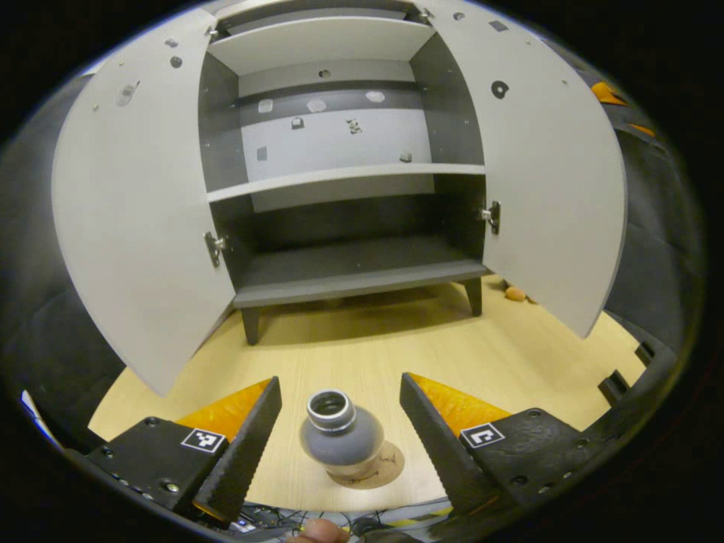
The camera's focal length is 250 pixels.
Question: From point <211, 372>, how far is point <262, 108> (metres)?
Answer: 0.683

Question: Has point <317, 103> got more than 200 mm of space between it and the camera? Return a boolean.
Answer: true

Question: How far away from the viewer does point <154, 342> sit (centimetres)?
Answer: 15.9

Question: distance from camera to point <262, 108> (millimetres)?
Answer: 436

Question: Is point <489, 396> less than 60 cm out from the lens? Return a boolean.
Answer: true

